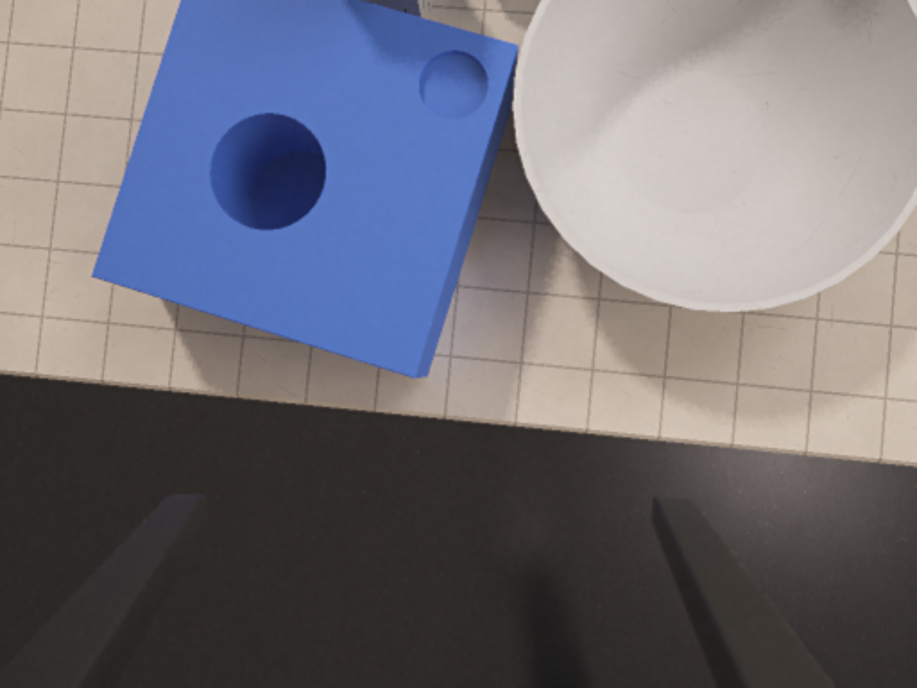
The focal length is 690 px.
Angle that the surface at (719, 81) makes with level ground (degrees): 2
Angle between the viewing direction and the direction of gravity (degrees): 3
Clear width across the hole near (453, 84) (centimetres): 2.7
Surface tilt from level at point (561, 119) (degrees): 45
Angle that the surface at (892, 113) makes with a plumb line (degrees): 26
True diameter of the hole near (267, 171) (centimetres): 4.6
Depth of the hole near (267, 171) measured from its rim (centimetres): 4.7
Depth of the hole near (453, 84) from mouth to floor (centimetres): 0.3
